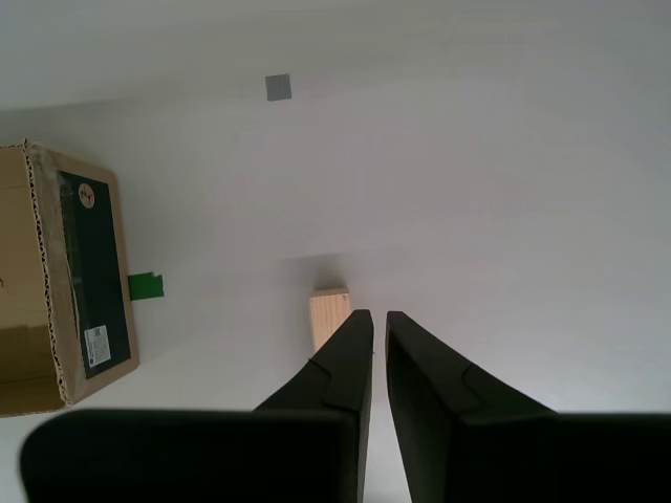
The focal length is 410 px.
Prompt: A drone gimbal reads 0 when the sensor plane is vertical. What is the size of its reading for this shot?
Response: 89 degrees

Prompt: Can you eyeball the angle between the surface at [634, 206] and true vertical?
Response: 90 degrees

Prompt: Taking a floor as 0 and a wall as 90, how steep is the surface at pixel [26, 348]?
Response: 3 degrees

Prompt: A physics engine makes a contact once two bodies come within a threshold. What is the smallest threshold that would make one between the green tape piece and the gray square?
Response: 207 mm

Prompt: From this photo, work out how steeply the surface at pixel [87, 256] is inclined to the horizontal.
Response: 88 degrees

